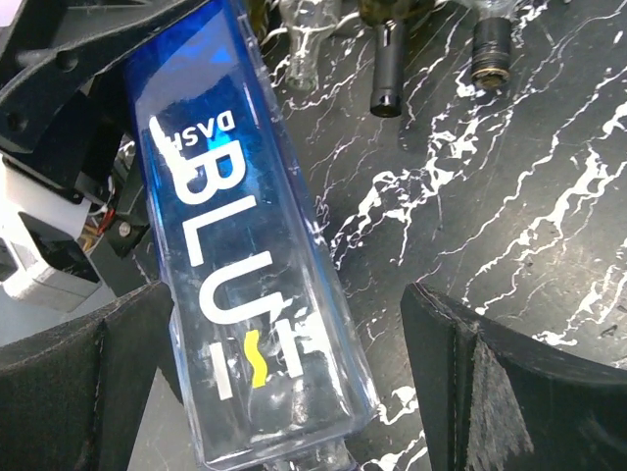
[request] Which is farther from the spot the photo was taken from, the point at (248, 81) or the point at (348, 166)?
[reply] the point at (348, 166)
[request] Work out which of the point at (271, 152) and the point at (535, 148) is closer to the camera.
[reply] the point at (271, 152)
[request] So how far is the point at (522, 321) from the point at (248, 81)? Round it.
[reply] 0.29 meters
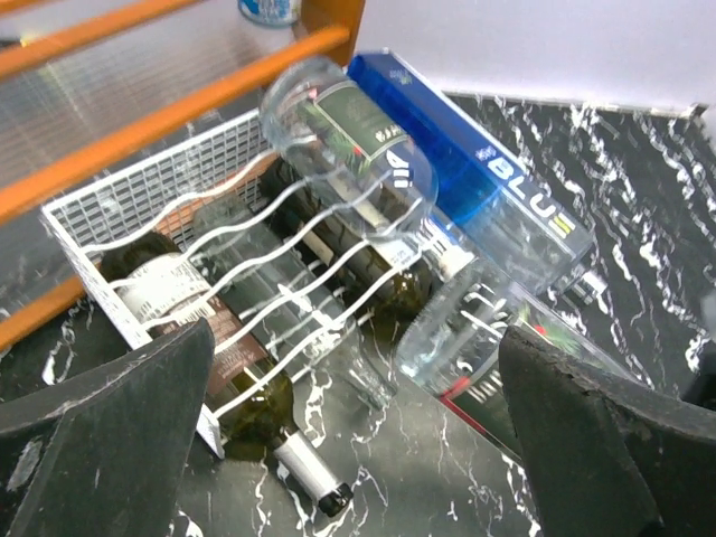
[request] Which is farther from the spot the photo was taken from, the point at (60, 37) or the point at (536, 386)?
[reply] the point at (60, 37)
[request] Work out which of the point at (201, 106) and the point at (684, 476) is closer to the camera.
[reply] the point at (684, 476)
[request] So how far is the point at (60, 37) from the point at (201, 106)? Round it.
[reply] 0.14 meters
